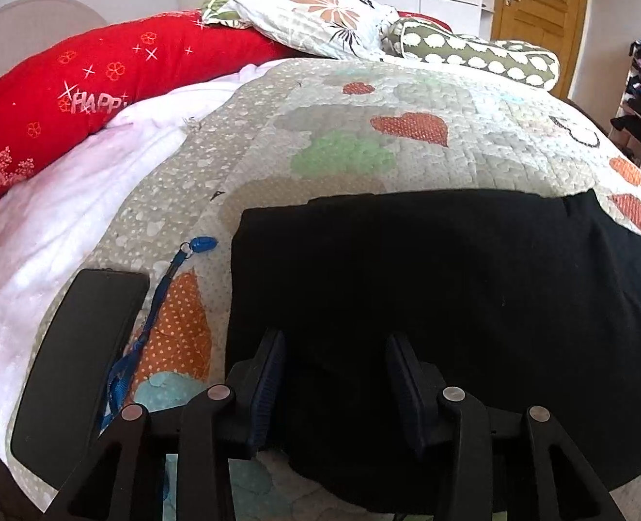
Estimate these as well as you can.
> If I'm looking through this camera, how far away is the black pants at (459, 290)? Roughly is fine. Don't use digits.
five inches
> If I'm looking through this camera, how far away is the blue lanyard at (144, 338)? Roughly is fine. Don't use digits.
six inches
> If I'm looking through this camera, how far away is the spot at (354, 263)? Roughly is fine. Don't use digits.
five inches
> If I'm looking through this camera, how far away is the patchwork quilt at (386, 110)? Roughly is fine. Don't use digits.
thirteen inches
